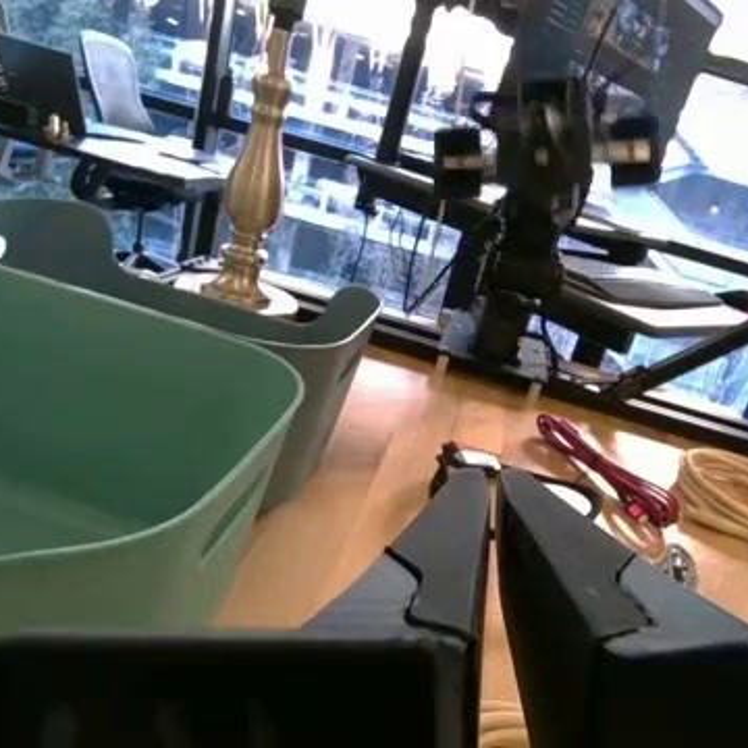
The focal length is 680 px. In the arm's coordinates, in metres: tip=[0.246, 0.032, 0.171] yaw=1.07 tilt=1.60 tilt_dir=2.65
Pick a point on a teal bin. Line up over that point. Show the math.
Teal bin: pixel (9, 487)
Going straight down, the gripper lands: below the image
Error right in the image ~ -0.199 m
Error up in the image ~ 0.233 m
Image right, in the arm's axes = (cos(yaw), sin(yaw)) = (cos(1.07), sin(1.07)) = (0.480, 0.877)
Image up, in the arm's axes = (-sin(yaw), cos(yaw)) = (-0.877, 0.480)
Move = error right * image right + error up * image up = -0.199 * (0.480, 0.877) + 0.233 * (-0.877, 0.480) = (-0.300, -0.063) m
New position = tip + move = (0.246, 0.032) + (-0.300, -0.063) = (-0.054, -0.031) m
Distance to move = sqrt((-0.300)**2 + (-0.063)**2) = 0.307 m
Already lined up (within 0.02 m)? 0.307 >= 0.02, so no
